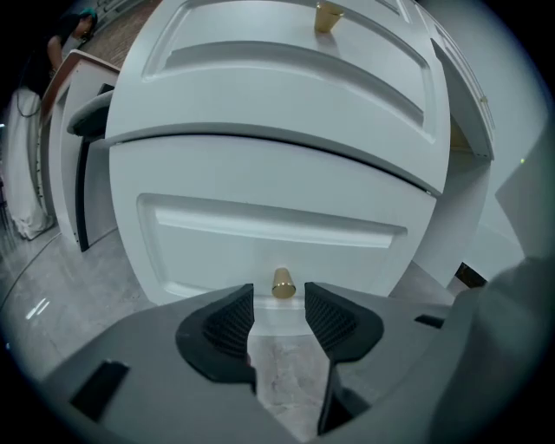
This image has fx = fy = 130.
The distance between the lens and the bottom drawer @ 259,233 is 10 centimetres.
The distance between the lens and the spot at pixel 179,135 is 8 centimetres.
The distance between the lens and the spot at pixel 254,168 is 8 centimetres.
